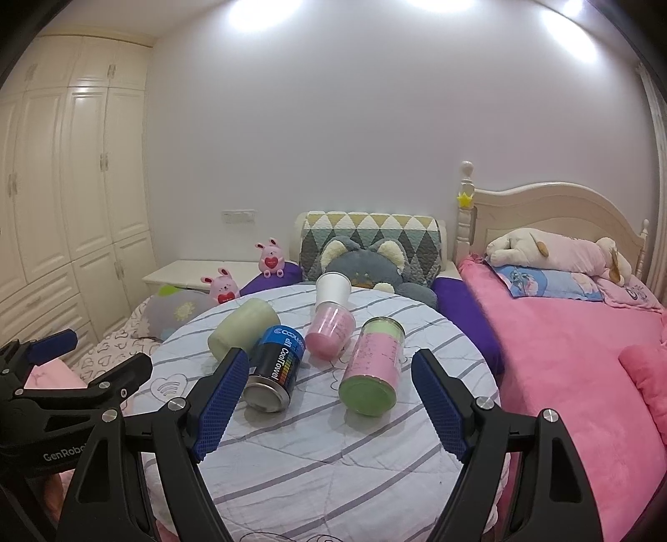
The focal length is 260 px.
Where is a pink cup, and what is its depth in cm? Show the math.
Location: (332, 328)
Edges: (316, 356), (341, 306)
Apparent size = √((341 − 316)² + (356 − 306)²) = 56 px
Physical size ≈ 8.5 cm
Depth = focal length × physical size / apparent size = 260 × 8.5 / 56 = 39.5 cm
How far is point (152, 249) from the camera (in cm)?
177.1
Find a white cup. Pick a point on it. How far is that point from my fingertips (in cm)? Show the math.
Where the fingertips would meet: at (331, 356), depth ≈ 12.9 cm
White cup: at (334, 287), depth ≈ 48.5 cm
Forward = object depth − fingertip depth = 48.5 − 12.9 = 35.6 cm
Right of the fingertips ≈ 0.9 cm
Down from the fingertips ≈ -3.4 cm
Distance = √(forward² + right² + down²) = √(35.6² + 0.9² + (-3.4)²) = 35.8 cm
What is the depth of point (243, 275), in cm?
140.5
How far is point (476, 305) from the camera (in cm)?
80.1
